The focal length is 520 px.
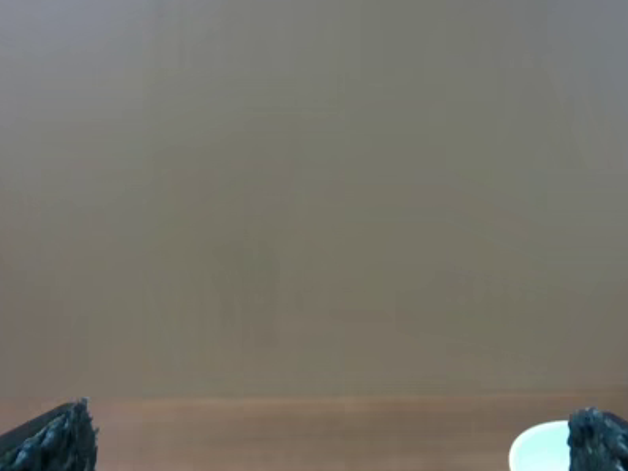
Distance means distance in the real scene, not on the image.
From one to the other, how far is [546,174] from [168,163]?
45.8 cm

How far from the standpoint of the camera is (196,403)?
0.64 meters

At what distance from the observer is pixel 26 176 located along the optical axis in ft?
1.91

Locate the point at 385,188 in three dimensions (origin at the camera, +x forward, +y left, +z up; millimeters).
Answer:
(617, -86, 56)

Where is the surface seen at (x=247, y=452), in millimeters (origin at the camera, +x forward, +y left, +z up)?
(535, 69, -228)

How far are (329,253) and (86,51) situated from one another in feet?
1.13

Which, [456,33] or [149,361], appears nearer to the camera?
[456,33]

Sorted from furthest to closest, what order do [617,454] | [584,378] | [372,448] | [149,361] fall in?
[584,378], [149,361], [372,448], [617,454]

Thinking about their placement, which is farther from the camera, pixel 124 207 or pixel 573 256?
pixel 573 256

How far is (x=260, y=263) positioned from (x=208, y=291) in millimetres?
71

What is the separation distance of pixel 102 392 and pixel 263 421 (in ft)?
0.67

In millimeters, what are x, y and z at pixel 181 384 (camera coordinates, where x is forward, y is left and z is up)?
(640, 163, -185)

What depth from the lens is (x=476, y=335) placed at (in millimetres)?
663

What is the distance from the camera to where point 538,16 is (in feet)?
1.94

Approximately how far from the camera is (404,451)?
54.2 centimetres

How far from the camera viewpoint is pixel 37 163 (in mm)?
581

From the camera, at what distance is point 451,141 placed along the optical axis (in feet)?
2.01

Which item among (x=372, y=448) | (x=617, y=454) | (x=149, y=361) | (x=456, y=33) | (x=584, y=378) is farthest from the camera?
(x=584, y=378)

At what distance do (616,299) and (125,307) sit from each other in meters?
0.64

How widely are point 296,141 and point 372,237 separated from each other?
147 mm

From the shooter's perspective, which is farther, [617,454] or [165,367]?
[165,367]

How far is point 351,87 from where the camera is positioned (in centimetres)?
59.0

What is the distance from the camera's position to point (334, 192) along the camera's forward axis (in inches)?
24.12
